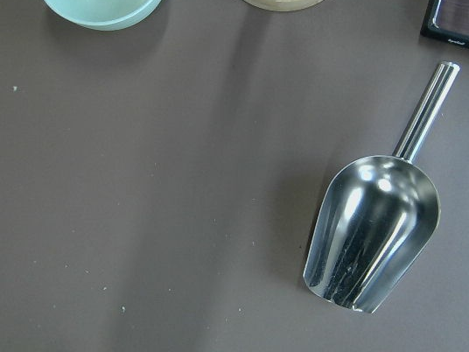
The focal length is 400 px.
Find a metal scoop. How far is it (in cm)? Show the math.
Position in the image: (378, 215)
Edge pixels: (359, 159), (438, 218)
Apparent size = sqrt((438 - 359)^2 + (218 - 159)^2) = 99 px
Physical size: about 8.2 cm
Depth = focal length * physical size / apparent size = 400 * 8.2 / 99 = 33.1 cm
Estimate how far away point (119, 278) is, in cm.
39.8
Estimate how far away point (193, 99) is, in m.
0.417
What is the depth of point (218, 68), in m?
0.420
